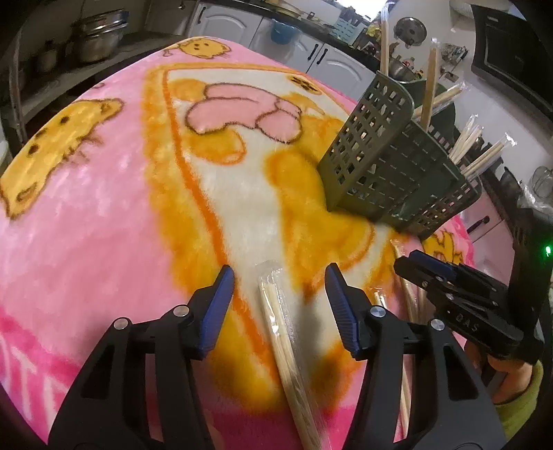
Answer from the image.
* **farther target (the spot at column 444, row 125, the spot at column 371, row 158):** spot at column 444, row 125
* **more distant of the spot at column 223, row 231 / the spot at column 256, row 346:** spot at column 223, row 231
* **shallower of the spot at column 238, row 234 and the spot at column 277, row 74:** spot at column 238, row 234
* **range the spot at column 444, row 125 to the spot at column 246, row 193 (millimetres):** 243
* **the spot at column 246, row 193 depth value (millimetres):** 157
